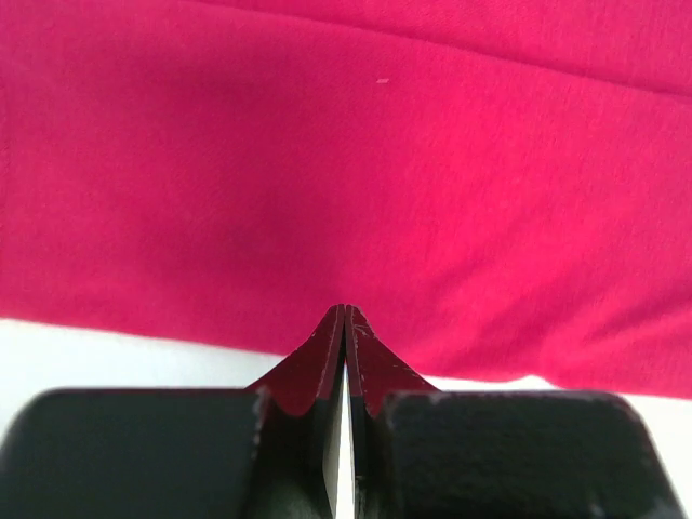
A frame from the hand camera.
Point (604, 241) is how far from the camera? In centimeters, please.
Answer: 16.1 cm
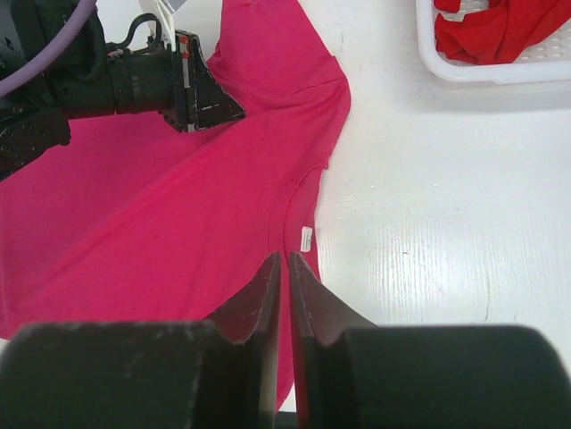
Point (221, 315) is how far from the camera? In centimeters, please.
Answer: 8.4 cm
